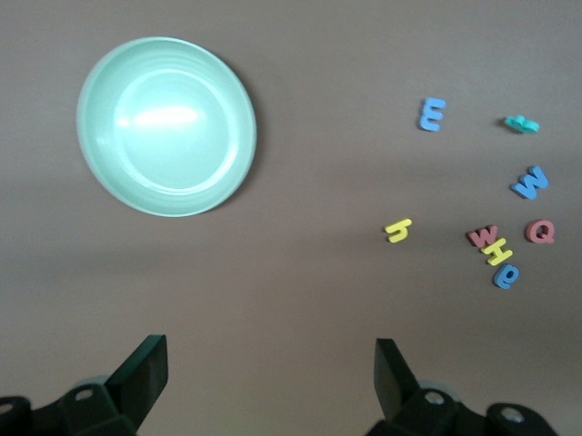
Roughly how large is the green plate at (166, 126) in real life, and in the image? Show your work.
Actual size ≈ 19.9 cm
Edge pixels: (166, 37), (166, 215)
Size in pixels = 215 − 37 = 178 px
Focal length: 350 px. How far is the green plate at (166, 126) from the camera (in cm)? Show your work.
Distance from the camera = focal length × actual size ÷ size in pixels = 350 × 19.9 ÷ 178 = 39.1 cm
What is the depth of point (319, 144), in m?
0.44
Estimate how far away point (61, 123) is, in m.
0.42
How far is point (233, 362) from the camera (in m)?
0.51
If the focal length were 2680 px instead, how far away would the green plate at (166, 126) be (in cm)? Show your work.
Distance from the camera = focal length × actual size ÷ size in pixels = 2680 × 19.9 ÷ 178 = 299.6 cm
